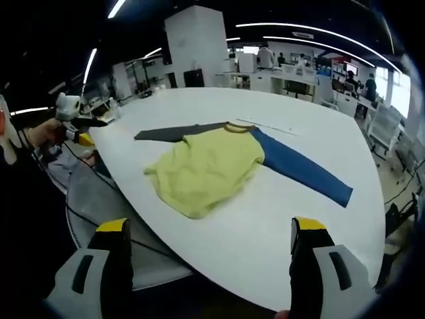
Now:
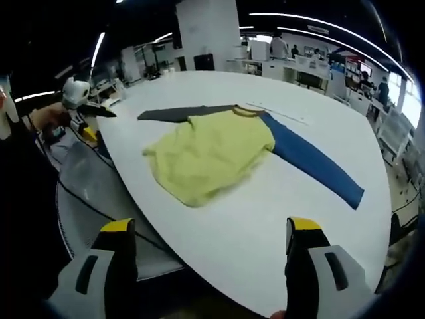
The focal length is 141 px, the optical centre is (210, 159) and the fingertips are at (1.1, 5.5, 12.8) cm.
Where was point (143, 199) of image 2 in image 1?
[147, 214]
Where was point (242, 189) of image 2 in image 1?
[238, 200]
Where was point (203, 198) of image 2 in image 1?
[204, 210]
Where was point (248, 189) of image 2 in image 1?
[244, 199]
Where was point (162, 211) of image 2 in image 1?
[167, 224]
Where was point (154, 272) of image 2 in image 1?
[161, 279]
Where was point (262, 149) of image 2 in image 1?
[254, 162]
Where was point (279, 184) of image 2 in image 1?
[272, 193]
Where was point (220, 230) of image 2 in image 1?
[221, 237]
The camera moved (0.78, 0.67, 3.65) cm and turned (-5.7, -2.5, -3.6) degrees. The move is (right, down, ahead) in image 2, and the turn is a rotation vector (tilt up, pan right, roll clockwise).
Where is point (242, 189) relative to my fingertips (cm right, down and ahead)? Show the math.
In image 1: (238, 200)
Lens distortion: small
Without the rotation = (238, 200) rotated by (5.7, 2.5, 3.6) degrees = (242, 187)
Shift in y = 187 - 189 = -2 px, too small to triangulate
Depth by eye ≈ 28.9 cm
Right of the camera ≈ 6.9 cm
Down from the camera ≈ 6.3 cm
From the fingertips = (right, down, depth) - fingertips = (6.9, 6.3, 28.9) - (1.1, 5.5, 12.8) = (5.8, 0.8, 16.1) cm
Between the fingers? no
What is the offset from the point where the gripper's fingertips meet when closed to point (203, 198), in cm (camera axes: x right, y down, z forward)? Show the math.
In image 1: (204, 210)
Lens distortion: small
Without the rotation = (204, 210) rotated by (5.7, 2.5, 3.6) degrees = (208, 194)
Shift in x = 208 - 203 = 5 px, too small to triangulate
Depth by eye ≈ 28.2 cm
Right of the camera ≈ -1.4 cm
Down from the camera ≈ 8.1 cm
From the fingertips = (right, down, depth) - fingertips = (-1.4, 8.1, 28.2) - (1.1, 5.5, 12.8) = (-2.5, 2.6, 15.4) cm
Between the fingers? no
